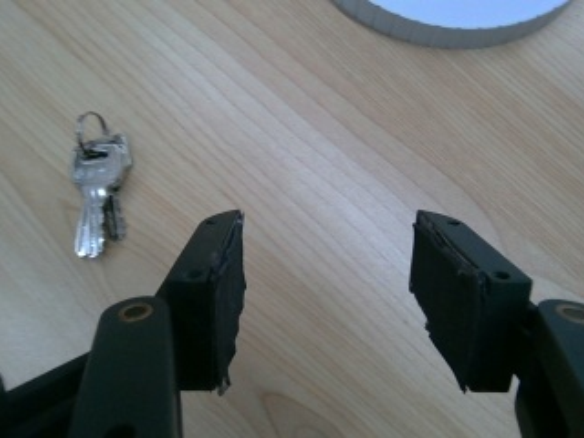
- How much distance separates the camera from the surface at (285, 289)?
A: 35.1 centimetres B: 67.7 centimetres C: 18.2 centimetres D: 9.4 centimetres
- C
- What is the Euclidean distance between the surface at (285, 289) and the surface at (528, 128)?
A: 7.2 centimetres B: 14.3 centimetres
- B
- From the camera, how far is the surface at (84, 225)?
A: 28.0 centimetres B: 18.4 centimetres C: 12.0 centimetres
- B
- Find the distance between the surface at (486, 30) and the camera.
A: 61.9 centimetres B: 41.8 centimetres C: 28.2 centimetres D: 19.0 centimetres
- D
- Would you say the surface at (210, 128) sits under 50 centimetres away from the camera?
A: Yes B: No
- A
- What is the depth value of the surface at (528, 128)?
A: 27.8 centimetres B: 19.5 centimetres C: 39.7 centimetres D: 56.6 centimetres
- B
